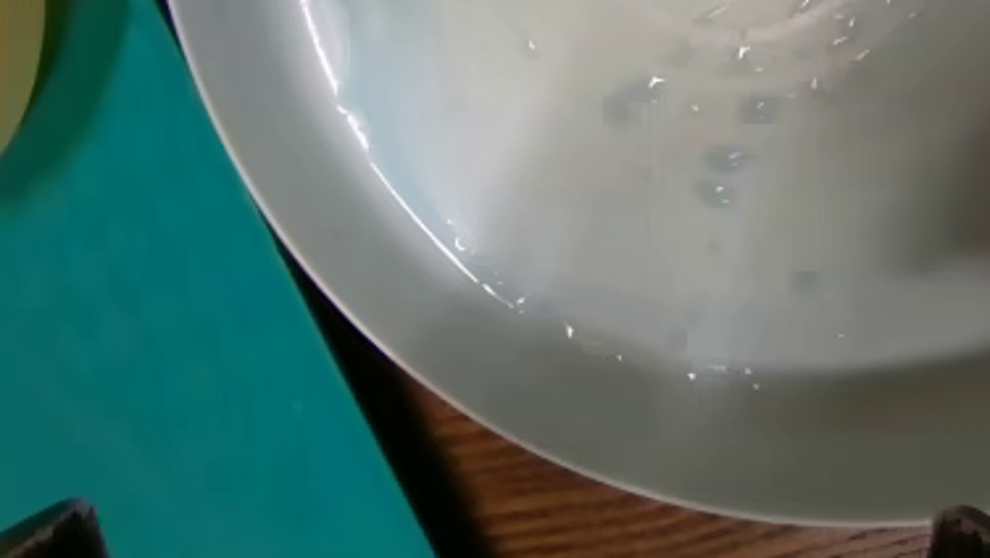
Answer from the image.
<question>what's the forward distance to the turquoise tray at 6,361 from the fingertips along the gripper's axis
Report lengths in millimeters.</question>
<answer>129 millimeters</answer>
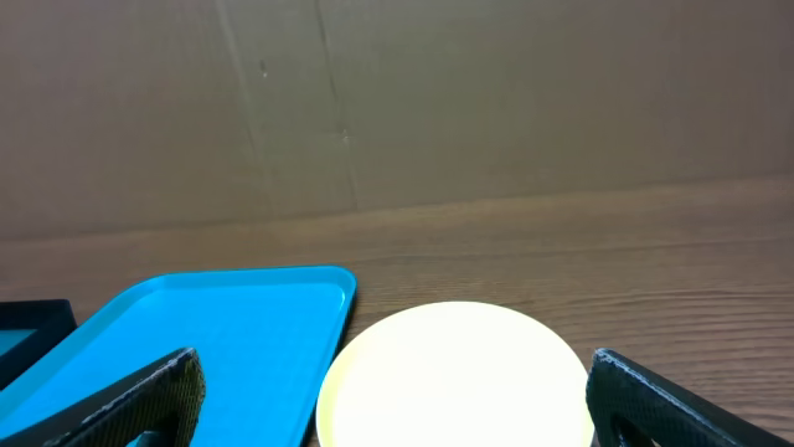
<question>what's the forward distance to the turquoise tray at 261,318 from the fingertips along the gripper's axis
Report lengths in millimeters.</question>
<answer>273 millimeters</answer>
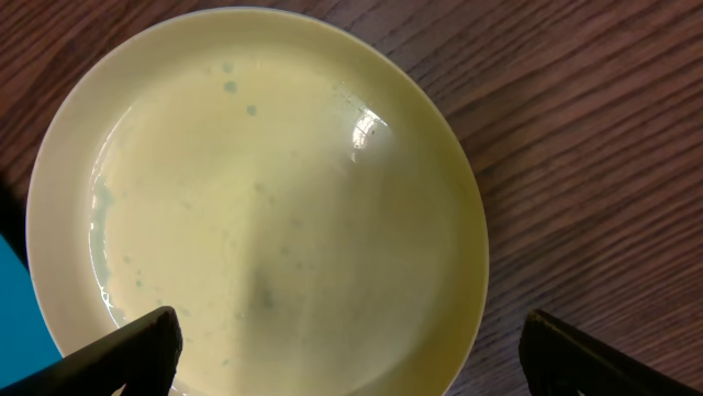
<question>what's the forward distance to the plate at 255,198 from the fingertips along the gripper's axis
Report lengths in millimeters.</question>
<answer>73 millimeters</answer>
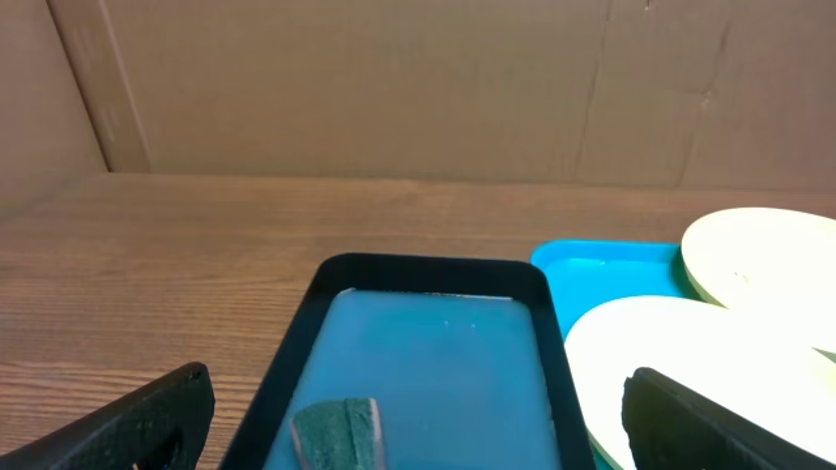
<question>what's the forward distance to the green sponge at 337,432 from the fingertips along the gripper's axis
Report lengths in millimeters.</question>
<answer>91 millimeters</answer>
